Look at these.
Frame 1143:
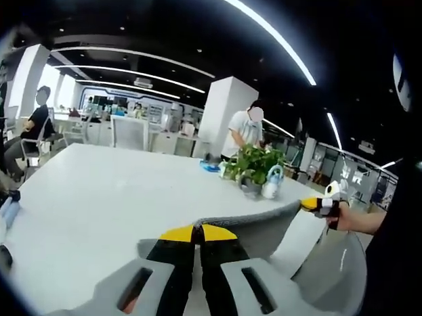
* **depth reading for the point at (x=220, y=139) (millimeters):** 3600
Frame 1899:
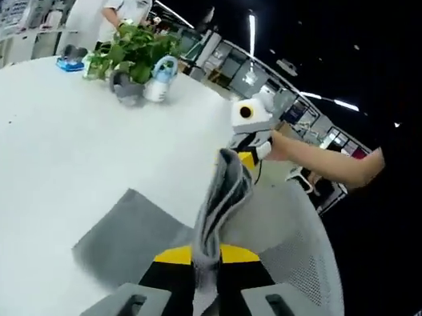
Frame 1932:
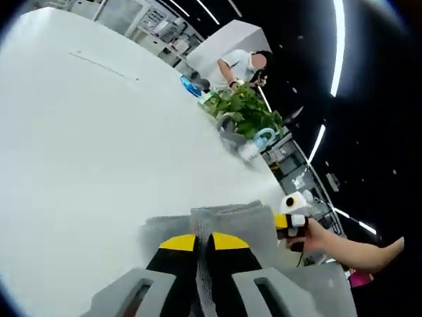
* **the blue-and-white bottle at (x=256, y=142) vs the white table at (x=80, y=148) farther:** blue-and-white bottle
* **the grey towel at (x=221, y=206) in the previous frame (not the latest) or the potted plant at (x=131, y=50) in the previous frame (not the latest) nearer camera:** grey towel
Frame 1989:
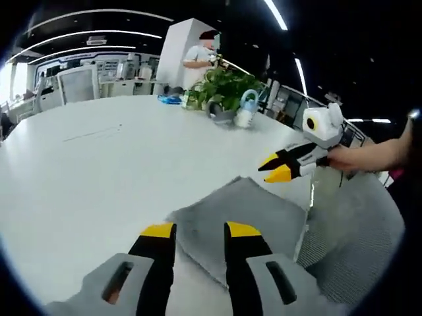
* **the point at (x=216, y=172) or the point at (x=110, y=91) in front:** point at (x=216, y=172)
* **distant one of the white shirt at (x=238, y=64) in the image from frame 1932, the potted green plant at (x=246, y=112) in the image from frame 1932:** white shirt
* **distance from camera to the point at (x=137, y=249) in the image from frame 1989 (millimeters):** 63
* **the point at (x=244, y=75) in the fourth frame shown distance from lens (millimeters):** 634
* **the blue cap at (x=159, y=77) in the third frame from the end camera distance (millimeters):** 609
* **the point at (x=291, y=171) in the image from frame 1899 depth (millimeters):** 2208
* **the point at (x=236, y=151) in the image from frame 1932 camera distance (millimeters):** 746
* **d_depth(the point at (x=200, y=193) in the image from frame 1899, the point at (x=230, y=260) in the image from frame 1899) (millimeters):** 336
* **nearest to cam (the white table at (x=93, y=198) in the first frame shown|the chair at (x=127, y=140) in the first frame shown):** white table
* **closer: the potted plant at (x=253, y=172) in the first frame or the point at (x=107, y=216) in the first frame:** point at (x=107, y=216) in the first frame
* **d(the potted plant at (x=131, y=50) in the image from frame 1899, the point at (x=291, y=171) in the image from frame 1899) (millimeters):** 2318
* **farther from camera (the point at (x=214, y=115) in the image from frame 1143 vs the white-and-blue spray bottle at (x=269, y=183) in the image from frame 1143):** point at (x=214, y=115) in the image from frame 1143
